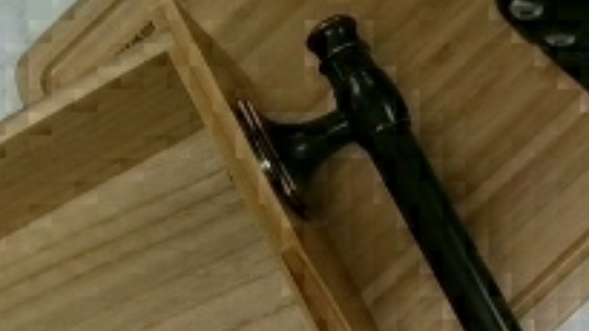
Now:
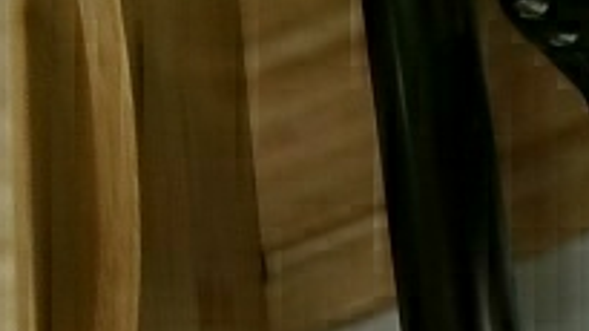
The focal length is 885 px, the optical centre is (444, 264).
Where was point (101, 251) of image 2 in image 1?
out of view
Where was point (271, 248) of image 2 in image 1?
out of view
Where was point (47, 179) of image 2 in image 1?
out of view
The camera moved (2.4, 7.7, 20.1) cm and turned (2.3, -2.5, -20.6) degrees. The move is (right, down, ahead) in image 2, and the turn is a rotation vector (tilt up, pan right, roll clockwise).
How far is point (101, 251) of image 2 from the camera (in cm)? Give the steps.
Same point in image 1: out of view, so can't triangulate
Depth by eye ≈ 14.5 cm
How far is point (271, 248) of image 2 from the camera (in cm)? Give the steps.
Same point in image 1: out of view, so can't triangulate
Depth by eye ≈ 22.9 cm
